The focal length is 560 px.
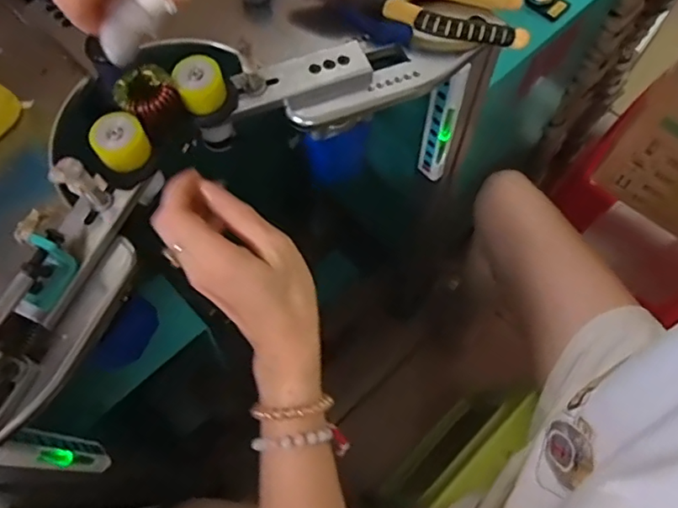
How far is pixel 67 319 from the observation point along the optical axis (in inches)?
15.25

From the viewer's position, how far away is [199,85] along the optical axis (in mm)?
405

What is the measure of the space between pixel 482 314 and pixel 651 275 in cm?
47.7

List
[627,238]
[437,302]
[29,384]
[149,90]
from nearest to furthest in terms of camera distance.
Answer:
[29,384] < [149,90] < [437,302] < [627,238]

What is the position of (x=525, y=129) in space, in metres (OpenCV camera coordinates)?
(0.312, -0.209, 0.937)

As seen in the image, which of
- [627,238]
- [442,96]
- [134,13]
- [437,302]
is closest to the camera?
[134,13]

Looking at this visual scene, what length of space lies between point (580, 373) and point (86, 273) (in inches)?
19.63

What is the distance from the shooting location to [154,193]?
17.94 inches

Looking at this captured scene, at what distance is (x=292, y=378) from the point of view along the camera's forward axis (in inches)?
14.13

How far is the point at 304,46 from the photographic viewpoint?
1.638 feet

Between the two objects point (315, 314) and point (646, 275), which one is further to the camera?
point (646, 275)

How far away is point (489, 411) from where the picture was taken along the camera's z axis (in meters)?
1.01

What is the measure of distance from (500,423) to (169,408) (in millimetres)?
583

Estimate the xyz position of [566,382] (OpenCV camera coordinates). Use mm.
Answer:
(250, 141, 613)

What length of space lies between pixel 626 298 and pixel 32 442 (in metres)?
0.61

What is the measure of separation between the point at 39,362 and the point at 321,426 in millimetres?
192

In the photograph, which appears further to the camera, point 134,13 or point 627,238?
point 627,238

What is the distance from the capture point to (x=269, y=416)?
36.2 cm

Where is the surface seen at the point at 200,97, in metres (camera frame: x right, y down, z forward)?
(-0.101, -0.114, 0.408)

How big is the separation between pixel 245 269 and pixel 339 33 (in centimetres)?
25.4

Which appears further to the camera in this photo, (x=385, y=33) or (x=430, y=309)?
(x=430, y=309)

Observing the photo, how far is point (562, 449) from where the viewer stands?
1.466 feet

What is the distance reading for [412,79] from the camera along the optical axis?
0.45 metres
